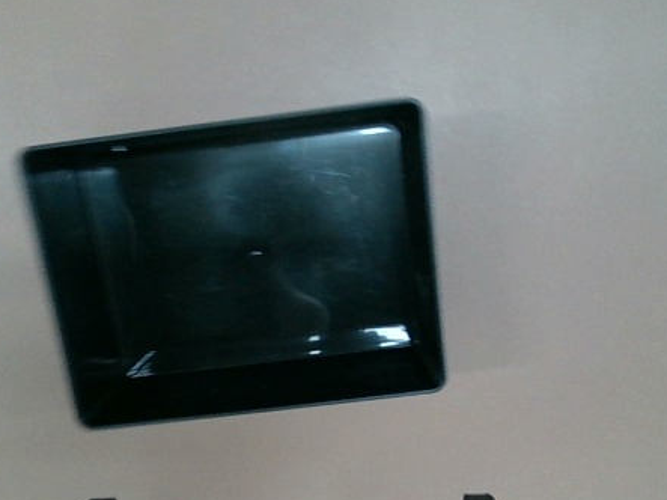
**Question:** How far away from the viewer does the box located at [237, 255] sit in cm? Tell me briefly.
**Answer:** Roughly 56.8 centimeters from the viewpoint.

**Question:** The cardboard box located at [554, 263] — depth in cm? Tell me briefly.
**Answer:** I can't spot any cardboard box.

**Question:** Between pixel [360, 398] and pixel [458, 410], which is at greater depth? Tell me briefly.
**Answer:** Looks like pixel [458, 410].

